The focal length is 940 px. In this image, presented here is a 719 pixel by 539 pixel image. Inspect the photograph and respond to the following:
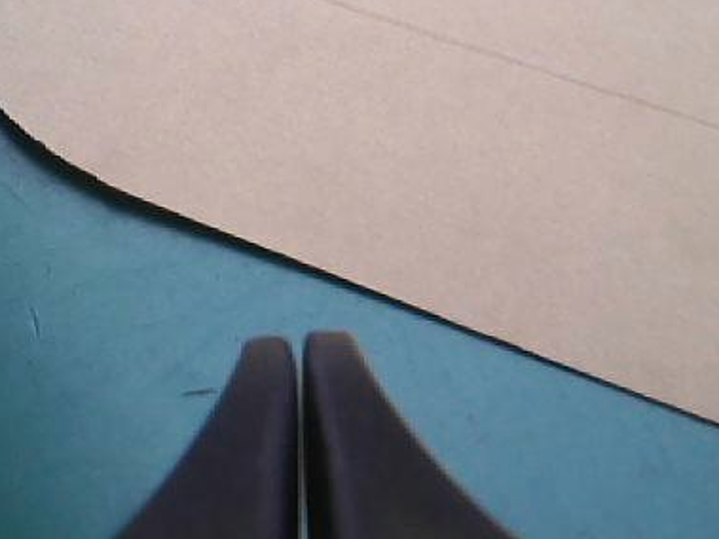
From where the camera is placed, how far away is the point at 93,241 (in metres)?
0.28

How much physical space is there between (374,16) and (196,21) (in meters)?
0.07

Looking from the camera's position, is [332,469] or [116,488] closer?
[332,469]

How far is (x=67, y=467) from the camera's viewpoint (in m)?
0.25

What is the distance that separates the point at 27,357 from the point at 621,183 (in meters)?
0.19

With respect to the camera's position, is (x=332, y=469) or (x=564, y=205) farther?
(x=564, y=205)

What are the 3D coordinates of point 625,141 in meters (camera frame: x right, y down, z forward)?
(0.090, -0.044, 0.323)

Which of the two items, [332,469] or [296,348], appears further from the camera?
[296,348]

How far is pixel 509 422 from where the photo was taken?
0.27m

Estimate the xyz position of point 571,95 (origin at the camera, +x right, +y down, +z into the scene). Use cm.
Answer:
(7.4, -6.1, 32.9)

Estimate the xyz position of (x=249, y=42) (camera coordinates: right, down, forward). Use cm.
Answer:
(-3.8, -8.0, 32.1)

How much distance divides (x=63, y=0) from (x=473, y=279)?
0.17 metres

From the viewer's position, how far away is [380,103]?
0.32 meters

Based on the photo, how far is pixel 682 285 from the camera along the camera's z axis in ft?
0.98

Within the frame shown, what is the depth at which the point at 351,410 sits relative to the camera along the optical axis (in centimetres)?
9.7

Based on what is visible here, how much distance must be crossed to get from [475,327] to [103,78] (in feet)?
0.48

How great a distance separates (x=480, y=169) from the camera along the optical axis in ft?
1.02

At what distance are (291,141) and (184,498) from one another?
0.758ft

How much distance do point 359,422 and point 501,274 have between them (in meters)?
0.20

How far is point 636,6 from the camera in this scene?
35.3 centimetres

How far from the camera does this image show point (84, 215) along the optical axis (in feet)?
0.92
